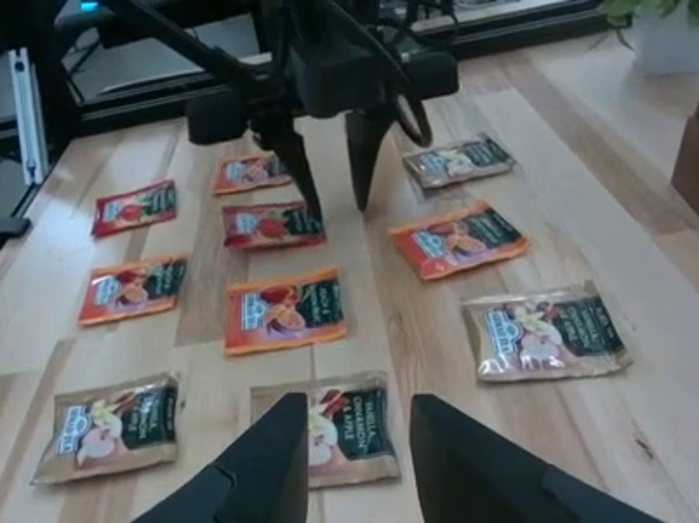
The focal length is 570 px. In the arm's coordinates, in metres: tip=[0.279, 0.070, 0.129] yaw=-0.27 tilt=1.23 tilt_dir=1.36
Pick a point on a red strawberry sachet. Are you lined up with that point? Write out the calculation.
Red strawberry sachet: at (143, 207)
Where the gripper would land if lowered vertically: below the picture
Error right in the picture ~ -0.184 m
Error up in the picture ~ 0.376 m
Picture right, in the arm's axes = (cos(yaw), sin(yaw)) = (cos(-0.27), sin(-0.27)) = (0.964, -0.267)
Picture up, in the arm's axes = (-sin(yaw), cos(yaw)) = (0.267, 0.964)
Move = error right * picture right + error up * picture up = -0.184 * (0.964, -0.267) + 0.376 * (0.267, 0.964) = (-0.077, 0.412) m
New position = tip + move = (0.279, 0.070) + (-0.077, 0.412) = (0.202, 0.482) m
Distance to move = sqrt((-0.077)**2 + 0.412**2) = 0.419 m
Lined up (within 0.02 m)? 0.419 >= 0.02, so no
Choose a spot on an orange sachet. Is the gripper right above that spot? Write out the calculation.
Orange sachet: at (282, 311)
Where the gripper would land if lowered vertically: below the picture
Error right in the picture ~ -0.050 m
Error up in the picture ~ 0.204 m
Picture right, in the arm's axes = (cos(yaw), sin(yaw)) = (cos(-0.27), sin(-0.27)) = (0.964, -0.267)
Picture up, in the arm's axes = (-sin(yaw), cos(yaw)) = (0.267, 0.964)
Move = error right * picture right + error up * picture up = -0.050 * (0.964, -0.267) + 0.204 * (0.267, 0.964) = (0.006, 0.210) m
New position = tip + move = (0.279, 0.070) + (0.006, 0.210) = (0.285, 0.280) m
Distance to move = sqrt(0.006**2 + 0.210**2) = 0.210 m
Lined up (within 0.02 m)? 0.210 >= 0.02, so no
